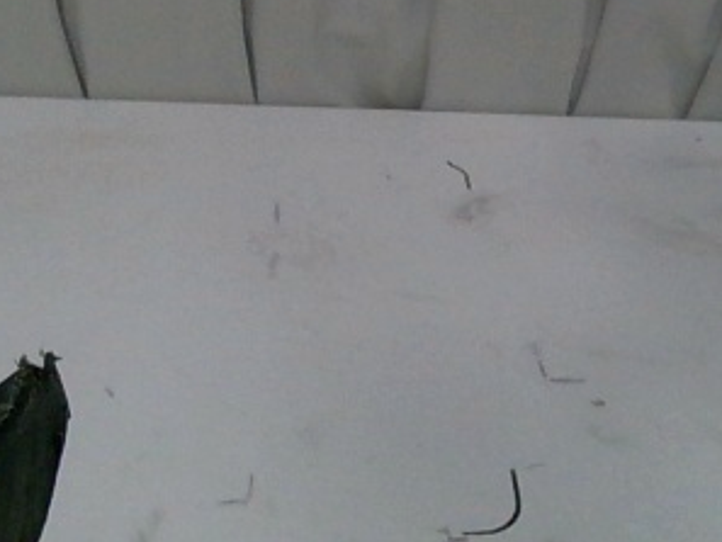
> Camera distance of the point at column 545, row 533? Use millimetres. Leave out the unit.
408
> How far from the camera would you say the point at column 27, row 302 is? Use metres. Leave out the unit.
0.515
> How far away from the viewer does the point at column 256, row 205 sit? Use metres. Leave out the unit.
0.594
